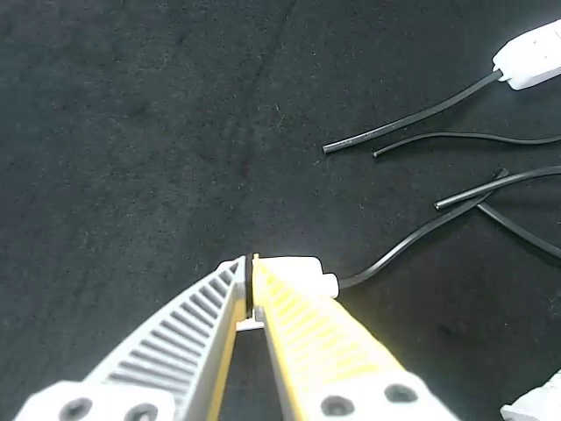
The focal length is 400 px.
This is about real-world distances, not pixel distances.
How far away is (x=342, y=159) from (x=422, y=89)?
7.3 centimetres

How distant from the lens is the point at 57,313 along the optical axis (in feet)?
0.578

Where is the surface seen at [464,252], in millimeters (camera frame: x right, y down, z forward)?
(103, 25, 213)

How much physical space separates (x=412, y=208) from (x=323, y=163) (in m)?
0.054

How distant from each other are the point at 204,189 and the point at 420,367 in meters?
0.136

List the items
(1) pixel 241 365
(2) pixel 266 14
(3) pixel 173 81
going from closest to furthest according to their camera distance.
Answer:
(1) pixel 241 365, (3) pixel 173 81, (2) pixel 266 14

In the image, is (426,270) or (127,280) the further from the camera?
(426,270)

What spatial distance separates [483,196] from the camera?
22.5 centimetres

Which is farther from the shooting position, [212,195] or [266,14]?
[266,14]

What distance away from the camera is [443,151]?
0.231 m

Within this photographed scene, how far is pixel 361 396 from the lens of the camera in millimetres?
75

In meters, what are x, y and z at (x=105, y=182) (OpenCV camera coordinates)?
(-0.082, -0.011, 0.198)

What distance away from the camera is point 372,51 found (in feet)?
0.813

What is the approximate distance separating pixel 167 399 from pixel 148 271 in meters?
0.122

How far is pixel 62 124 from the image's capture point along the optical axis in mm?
205

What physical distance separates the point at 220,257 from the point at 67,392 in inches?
4.77

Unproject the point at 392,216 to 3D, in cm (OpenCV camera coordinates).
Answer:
(6.5, 0.6, 21.4)

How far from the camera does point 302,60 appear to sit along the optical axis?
0.238m

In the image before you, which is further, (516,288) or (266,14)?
(266,14)

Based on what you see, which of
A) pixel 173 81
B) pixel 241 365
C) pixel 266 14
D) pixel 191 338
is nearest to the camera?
pixel 191 338

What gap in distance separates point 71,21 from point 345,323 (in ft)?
0.736

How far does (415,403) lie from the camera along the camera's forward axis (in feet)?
0.243

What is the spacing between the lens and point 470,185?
0.227m
